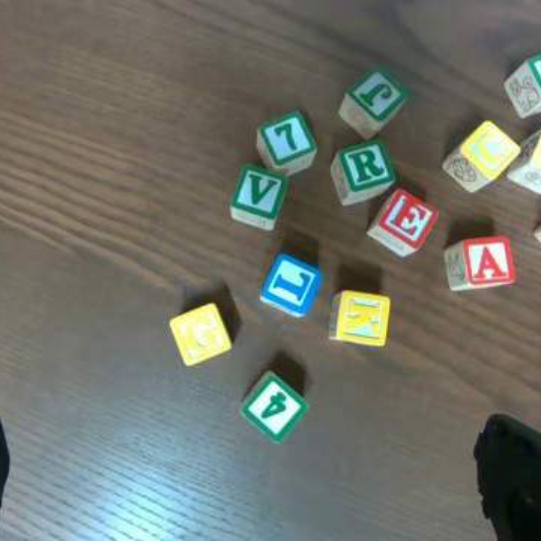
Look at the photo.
Query: Would the red-lettered wooden cube at x=403, y=224 be on the left or right hand side of a person facing the camera head-on?
A. right
B. left
Result: B
Query: If a detector's box for the red-lettered wooden cube at x=403, y=224 landed squarely on the blue cube at x=292, y=284, is the box displaced to the left or right of where it belongs?
A. left
B. right
Result: A
Query: If a vertical crop line were drawn between the blue cube at x=292, y=284 and the yellow cube at x=199, y=331, which side, left or right, should you keep to retain the blue cube at x=292, y=284?
A. left
B. right
Result: B
Query: If the photo is rotated 90 degrees clockwise, which ends up farther left: the yellow cube at x=199, y=331 or the red-lettered wooden cube at x=403, y=224?
A. the yellow cube
B. the red-lettered wooden cube
Result: A
Query: Trimming the image from the bottom edge upward, which of the red-lettered wooden cube at x=403, y=224 or the yellow cube at x=199, y=331 stays visible longer?
A. the red-lettered wooden cube
B. the yellow cube
Result: A
